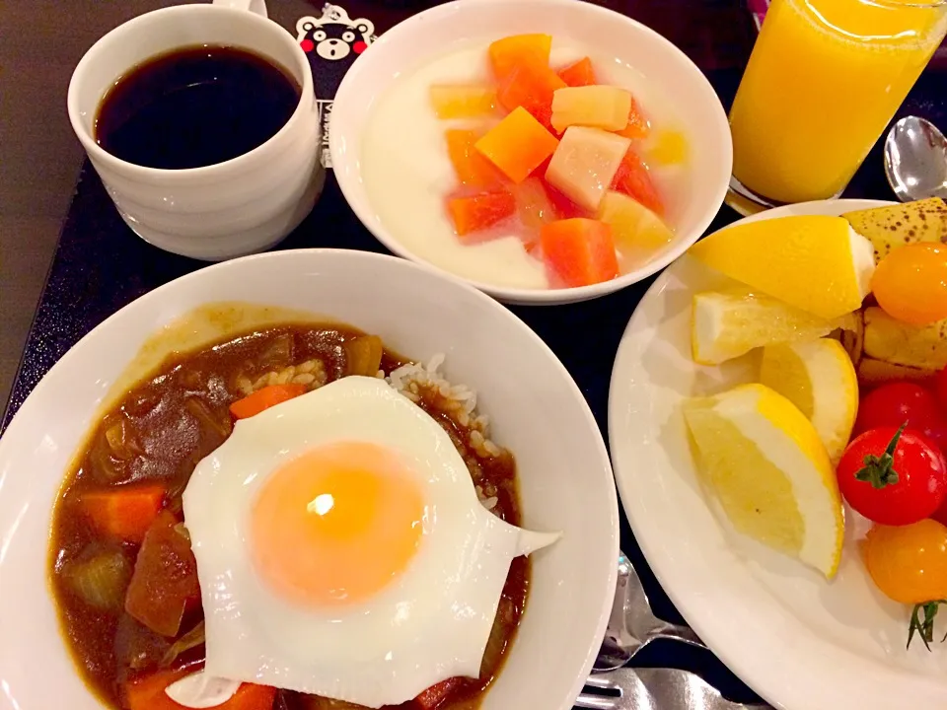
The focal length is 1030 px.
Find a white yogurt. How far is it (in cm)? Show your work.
Position in the image: (429, 169)
Opposite edges: (367, 192), (669, 104)
Apparent span = √((669 - 367)² + (192 - 104)²) = 315 px
Physical span ≈ 11.7 cm
Depth = focal length · physical span / apparent span = 1030 · 11.7 / 315 = 38.3 cm
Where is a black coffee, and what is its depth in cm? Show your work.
Position in the image: (195, 106)
Opposite edges: (95, 130), (298, 87)
Apparent span = √((298 - 95)² + (130 - 87)²) = 208 px
Physical span ≈ 6.9 cm
Depth = focal length · physical span / apparent span = 1030 · 6.9 / 208 = 34.2 cm
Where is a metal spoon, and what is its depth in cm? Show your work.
Position in the image: (634, 622)
Opposite edges: (623, 553), (633, 657)
Apparent span = √((633 - 623)² + (657 - 553)²) = 104 px
Physical span ≈ 3.1 cm
Depth = focal length · physical span / apparent span = 1030 · 3.1 / 104 = 30.7 cm
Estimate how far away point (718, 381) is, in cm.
35.4
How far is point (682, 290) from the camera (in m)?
0.358
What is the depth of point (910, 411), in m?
0.332
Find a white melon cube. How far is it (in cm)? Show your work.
Position in the image: (586, 165)
Opposite edges: (565, 195), (607, 132)
Apparent span = √((607 - 565)² + (195 - 132)²) = 76 px
Physical span ≈ 2.7 cm
Depth = focal length · physical span / apparent span = 1030 · 2.7 / 76 = 36.6 cm
